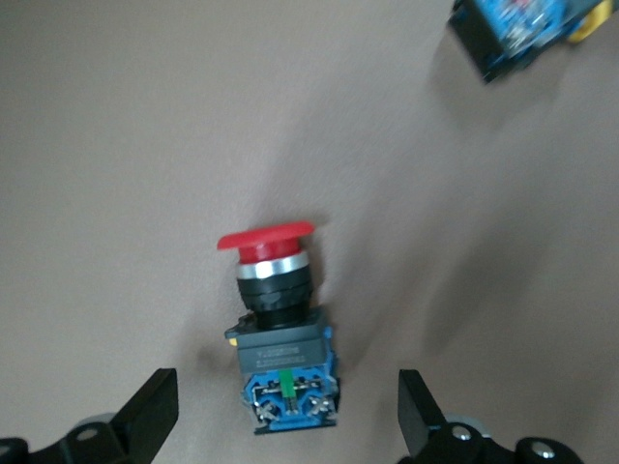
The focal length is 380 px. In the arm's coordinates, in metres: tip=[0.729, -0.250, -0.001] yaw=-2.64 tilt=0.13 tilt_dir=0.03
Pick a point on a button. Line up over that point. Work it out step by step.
Button: at (276, 320)
Spot straight below the gripper: (288, 377)
Gap right in the picture ≈ -0.001 m
Gap up in the picture ≈ 0.030 m
Picture right, in the arm's axes = (cos(yaw), sin(yaw)) = (cos(-2.64), sin(-2.64)) = (-0.877, -0.481)
Picture up, in the arm's axes = (-sin(yaw), cos(yaw)) = (0.481, -0.877)
Move = gap right · picture right + gap up · picture up = -0.001 · (-0.877, -0.481) + 0.030 · (0.481, -0.877) = (0.015, -0.026) m
New position = tip + move = (0.729, -0.250) + (0.015, -0.026) = (0.744, -0.276) m
Distance to move = √(0.015² + (-0.026)²) = 0.030 m
Lined up already (within 0.02 m)? 0.030 ≥ 0.02, so no
